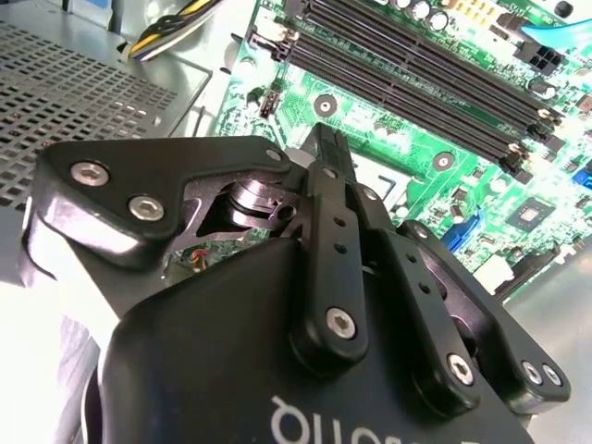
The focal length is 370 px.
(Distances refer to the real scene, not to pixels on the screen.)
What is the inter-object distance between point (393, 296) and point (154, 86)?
130 mm

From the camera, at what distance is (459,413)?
0.230 feet

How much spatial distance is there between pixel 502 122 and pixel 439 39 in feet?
0.190

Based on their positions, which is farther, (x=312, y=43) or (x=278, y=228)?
(x=312, y=43)

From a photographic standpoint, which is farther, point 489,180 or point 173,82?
point 489,180

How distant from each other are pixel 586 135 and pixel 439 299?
0.174 m

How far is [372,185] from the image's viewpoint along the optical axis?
0.702 feet

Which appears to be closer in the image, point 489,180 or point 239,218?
point 239,218

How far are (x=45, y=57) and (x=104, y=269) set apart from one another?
111mm

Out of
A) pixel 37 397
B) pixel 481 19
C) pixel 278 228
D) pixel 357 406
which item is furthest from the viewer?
pixel 481 19

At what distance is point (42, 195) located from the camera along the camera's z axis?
0.069 metres

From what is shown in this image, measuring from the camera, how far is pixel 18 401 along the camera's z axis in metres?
0.095

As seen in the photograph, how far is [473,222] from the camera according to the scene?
0.712 feet

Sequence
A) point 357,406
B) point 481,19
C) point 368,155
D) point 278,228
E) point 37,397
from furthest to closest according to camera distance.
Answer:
point 368,155
point 481,19
point 278,228
point 37,397
point 357,406

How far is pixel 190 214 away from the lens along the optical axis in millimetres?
102

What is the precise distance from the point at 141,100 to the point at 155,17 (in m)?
0.063

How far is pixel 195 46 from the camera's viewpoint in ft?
0.602

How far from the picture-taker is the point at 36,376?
87mm

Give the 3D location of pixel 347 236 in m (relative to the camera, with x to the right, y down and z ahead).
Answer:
(0.014, 0.004, 0.097)

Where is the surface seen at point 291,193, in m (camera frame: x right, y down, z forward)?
(-0.001, -0.009, 0.122)

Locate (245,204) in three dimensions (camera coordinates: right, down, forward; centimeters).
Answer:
(-1.6, -0.5, 11.8)

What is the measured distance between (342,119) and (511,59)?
0.085 meters

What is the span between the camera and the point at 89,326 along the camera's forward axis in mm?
72
